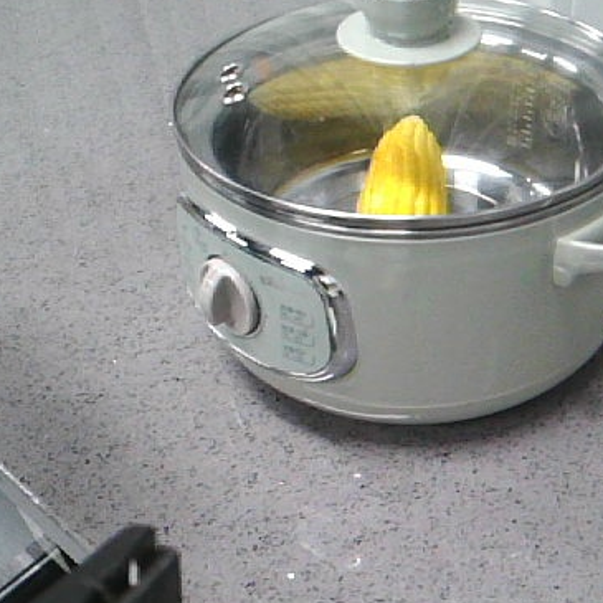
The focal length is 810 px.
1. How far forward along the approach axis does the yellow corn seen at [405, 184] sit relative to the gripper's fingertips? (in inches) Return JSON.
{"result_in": 13.2}
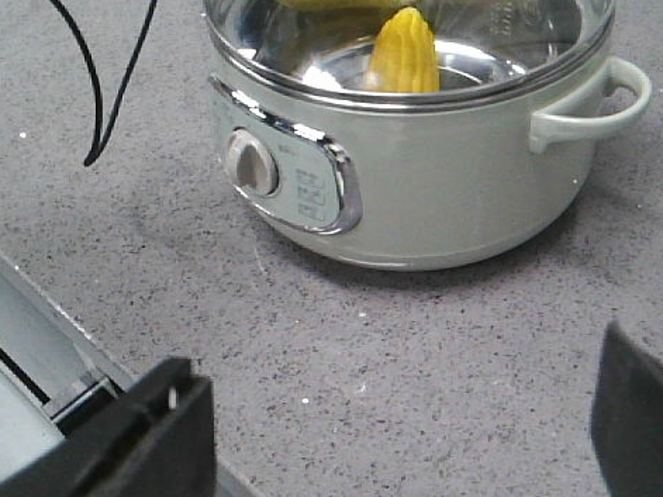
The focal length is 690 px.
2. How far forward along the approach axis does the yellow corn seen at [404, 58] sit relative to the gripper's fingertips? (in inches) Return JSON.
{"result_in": 13.5}
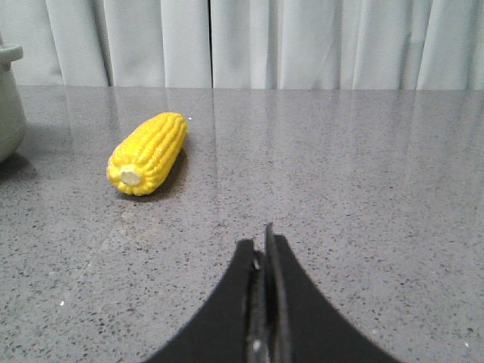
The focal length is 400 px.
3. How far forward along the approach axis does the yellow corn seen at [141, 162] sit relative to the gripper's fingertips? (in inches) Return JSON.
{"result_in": 8.6}
